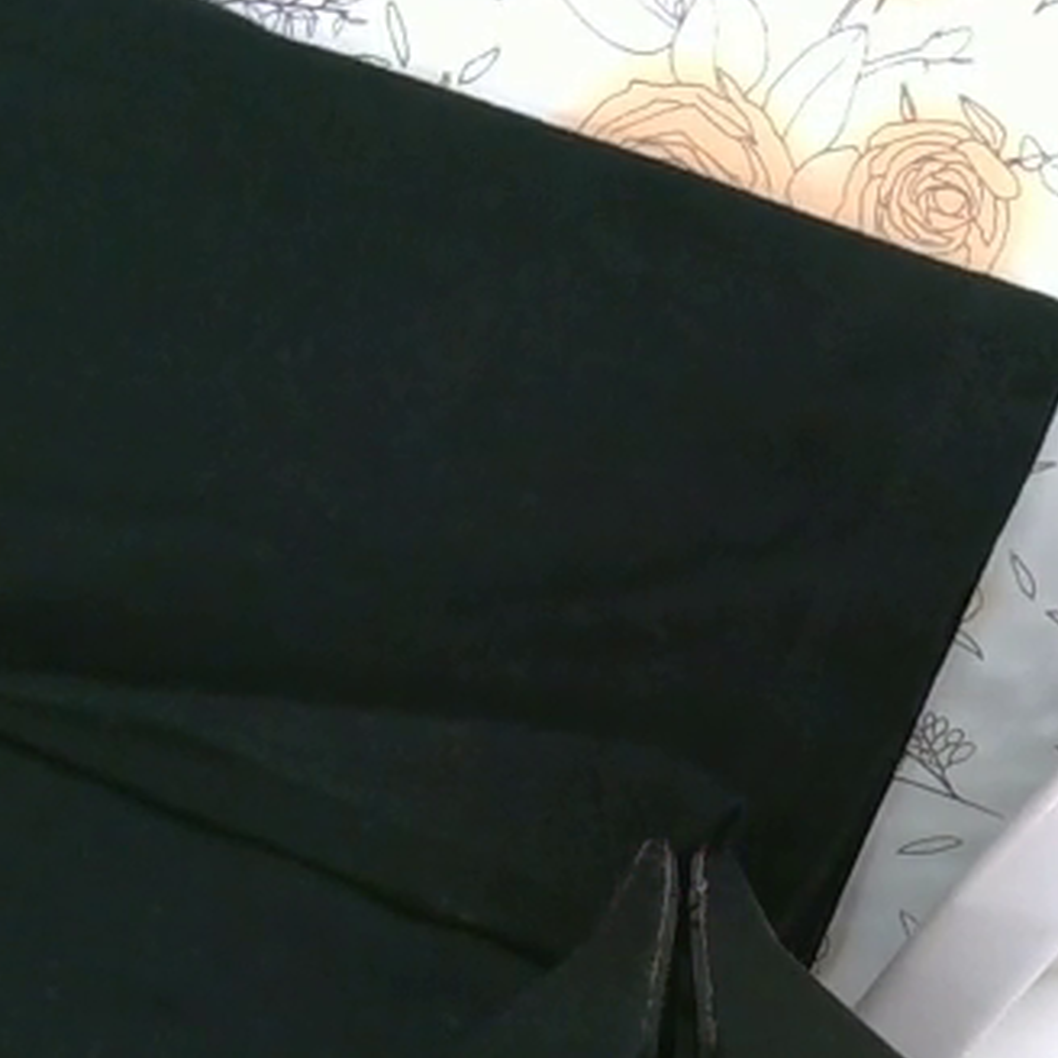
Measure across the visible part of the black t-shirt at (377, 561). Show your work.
True span ≈ 17.8 cm
Opposite edges: (377, 72), (377, 1056)
Span in pixels = 1056 − 72 = 984 px
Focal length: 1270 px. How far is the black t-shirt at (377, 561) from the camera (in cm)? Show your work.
Depth = focal length × true span ÷ span in pixels = 1270 × 17.8 ÷ 984 = 23.0 cm
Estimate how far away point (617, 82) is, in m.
0.20
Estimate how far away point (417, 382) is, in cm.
21.6
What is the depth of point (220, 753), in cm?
24.3
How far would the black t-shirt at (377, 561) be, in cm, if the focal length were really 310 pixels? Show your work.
Depth = focal length × true span ÷ span in pixels = 310 × 17.8 ÷ 984 = 5.6 cm
